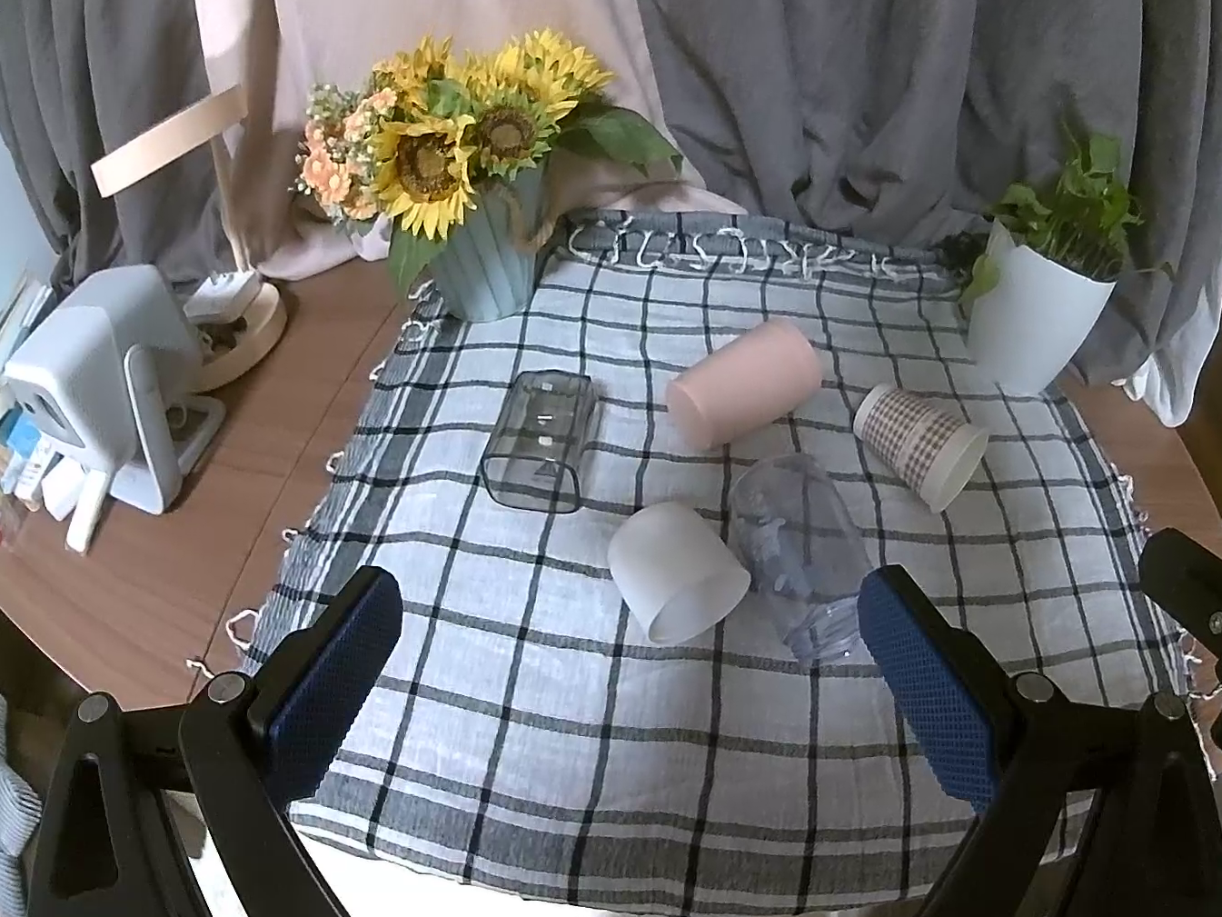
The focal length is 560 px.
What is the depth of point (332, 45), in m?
0.42
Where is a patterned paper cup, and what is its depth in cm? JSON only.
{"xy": [923, 445], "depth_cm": 36.1}
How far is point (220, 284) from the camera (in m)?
0.53
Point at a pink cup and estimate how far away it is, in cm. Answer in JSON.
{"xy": [746, 383], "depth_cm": 40.3}
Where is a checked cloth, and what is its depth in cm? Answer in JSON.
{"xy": [546, 750], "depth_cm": 27.1}
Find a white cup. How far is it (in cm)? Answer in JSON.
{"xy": [678, 583], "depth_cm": 28.4}
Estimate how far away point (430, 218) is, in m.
0.38
